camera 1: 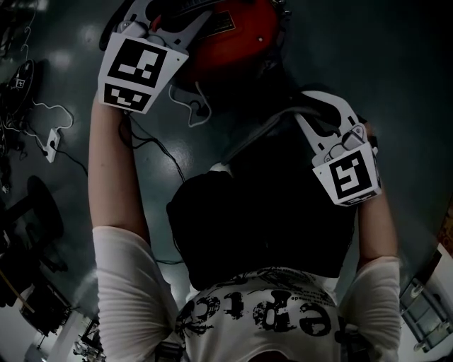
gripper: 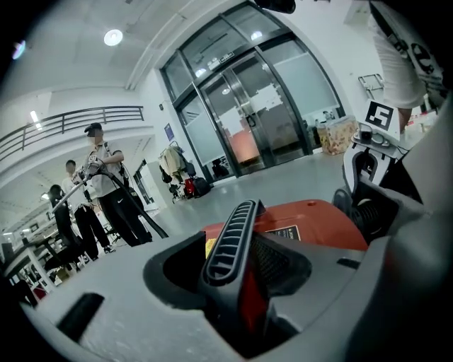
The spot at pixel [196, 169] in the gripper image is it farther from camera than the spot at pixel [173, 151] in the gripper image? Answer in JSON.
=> {"value": true}
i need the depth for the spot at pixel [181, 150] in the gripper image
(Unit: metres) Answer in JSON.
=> {"value_m": 2.65}
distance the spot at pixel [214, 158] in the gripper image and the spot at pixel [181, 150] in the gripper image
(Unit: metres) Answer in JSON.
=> {"value_m": 0.90}
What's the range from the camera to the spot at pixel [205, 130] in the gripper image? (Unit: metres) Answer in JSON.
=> {"value_m": 2.64}
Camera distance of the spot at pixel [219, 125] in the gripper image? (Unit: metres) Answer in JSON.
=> {"value_m": 2.41}
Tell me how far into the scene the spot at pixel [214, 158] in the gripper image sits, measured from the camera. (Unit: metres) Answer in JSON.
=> {"value_m": 2.84}
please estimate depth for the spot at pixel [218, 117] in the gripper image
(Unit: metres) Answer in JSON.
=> {"value_m": 2.34}
